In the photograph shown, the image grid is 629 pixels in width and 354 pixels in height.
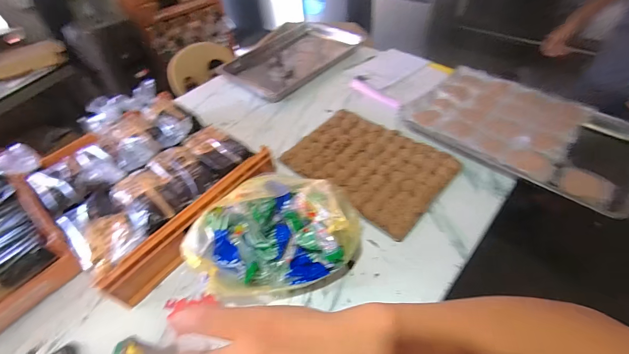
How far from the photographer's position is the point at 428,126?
902 millimetres

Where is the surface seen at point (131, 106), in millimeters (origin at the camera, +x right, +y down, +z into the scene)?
(-604, -233, 948)

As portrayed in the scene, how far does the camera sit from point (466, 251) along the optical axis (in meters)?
0.639

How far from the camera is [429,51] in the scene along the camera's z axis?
219.6 centimetres

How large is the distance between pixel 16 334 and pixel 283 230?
65.1 centimetres

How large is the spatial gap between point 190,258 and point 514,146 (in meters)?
0.822

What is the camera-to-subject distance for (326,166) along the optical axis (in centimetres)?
84.6

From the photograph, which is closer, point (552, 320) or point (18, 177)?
point (552, 320)

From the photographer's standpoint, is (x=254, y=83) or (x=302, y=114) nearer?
(x=302, y=114)

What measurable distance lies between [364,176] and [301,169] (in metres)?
0.187

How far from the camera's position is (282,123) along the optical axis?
1028mm

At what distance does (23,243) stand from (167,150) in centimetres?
38.0

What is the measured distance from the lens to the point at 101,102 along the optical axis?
90.0 centimetres

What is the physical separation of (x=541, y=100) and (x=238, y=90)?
1.132 metres

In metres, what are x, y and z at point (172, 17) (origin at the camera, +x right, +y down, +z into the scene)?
(-0.980, -1.098, 1.973)

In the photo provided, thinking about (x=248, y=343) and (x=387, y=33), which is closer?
(x=248, y=343)

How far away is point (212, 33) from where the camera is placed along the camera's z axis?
210.8cm

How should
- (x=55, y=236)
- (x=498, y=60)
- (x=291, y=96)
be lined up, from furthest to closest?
(x=498, y=60) > (x=291, y=96) > (x=55, y=236)

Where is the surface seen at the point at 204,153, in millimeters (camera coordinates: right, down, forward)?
(-308, -66, 805)

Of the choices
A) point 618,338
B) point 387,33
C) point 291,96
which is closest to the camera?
point 618,338

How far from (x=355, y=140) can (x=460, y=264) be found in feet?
1.472

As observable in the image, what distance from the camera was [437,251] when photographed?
652 mm

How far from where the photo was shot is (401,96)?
1049 mm
